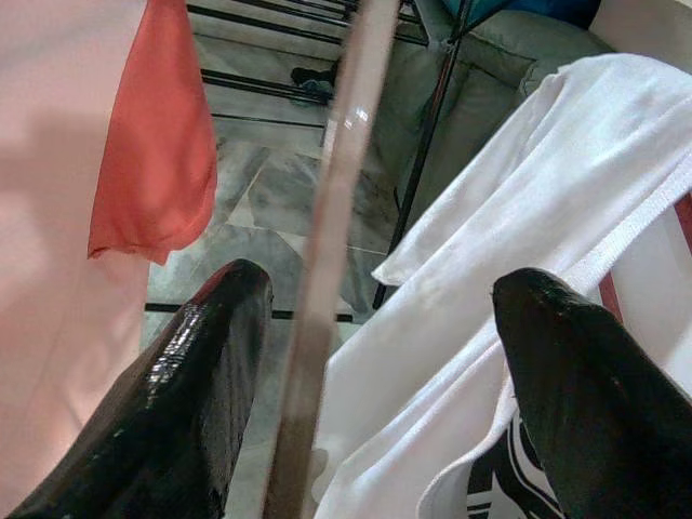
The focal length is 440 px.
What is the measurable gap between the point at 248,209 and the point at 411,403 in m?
0.79

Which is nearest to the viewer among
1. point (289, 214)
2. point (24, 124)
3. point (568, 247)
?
point (24, 124)

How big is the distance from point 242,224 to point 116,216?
0.78m

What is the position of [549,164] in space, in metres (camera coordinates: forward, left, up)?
(0.341, -0.157, 0.070)

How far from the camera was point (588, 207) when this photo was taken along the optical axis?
289 millimetres

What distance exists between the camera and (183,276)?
0.90 metres

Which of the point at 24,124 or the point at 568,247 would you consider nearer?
the point at 24,124

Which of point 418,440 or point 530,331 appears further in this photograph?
point 418,440

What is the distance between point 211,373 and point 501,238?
0.34 meters

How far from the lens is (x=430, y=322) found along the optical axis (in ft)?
1.41

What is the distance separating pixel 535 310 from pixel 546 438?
0.02 m

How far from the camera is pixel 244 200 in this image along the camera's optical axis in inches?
42.12

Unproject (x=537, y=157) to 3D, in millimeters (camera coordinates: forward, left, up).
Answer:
(358, -155, 80)

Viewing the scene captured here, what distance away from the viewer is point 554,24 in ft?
2.74

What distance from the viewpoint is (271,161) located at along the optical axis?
3.854 feet

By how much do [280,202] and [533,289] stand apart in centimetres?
103.9

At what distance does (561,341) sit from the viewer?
0.242ft

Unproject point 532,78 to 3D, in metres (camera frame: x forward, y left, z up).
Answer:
(0.760, -0.320, 0.306)

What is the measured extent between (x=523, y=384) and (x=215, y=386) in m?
0.06

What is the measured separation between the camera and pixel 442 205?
48.3cm

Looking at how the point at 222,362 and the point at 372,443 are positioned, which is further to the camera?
the point at 372,443

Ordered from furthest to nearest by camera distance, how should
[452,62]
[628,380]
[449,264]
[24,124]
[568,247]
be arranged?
[452,62]
[449,264]
[568,247]
[24,124]
[628,380]

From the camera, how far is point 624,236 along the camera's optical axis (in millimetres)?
251
